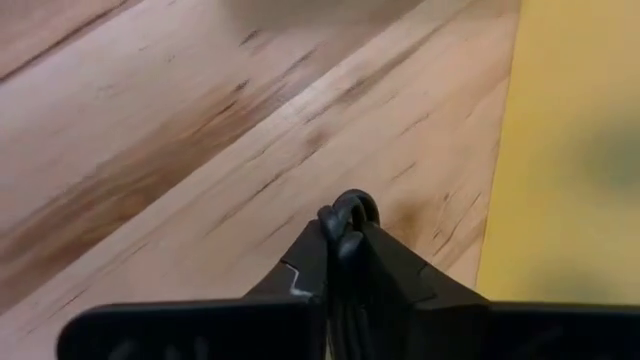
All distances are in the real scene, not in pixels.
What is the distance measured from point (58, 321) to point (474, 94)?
0.163 meters

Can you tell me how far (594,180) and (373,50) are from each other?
3.25 inches

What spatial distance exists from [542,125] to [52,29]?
156 millimetres

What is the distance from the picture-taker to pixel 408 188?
0.425ft

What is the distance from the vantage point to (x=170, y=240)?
0.333 ft

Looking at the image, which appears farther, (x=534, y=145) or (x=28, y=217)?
(x=534, y=145)

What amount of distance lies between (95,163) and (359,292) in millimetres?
83

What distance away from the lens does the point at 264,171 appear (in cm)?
10.9

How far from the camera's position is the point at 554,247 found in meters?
0.112

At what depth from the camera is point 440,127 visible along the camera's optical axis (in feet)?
0.425

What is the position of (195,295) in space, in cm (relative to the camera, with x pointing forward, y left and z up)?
(10.6, 4.2, -3.7)

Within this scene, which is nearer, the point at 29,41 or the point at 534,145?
the point at 29,41

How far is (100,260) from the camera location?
0.095 metres

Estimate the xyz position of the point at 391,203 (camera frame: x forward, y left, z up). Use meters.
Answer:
(0.128, -0.027, -0.008)

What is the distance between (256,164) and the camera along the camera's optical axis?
108 millimetres

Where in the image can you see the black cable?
[352,208]

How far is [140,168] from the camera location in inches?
3.72

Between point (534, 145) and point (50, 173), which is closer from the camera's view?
point (50, 173)
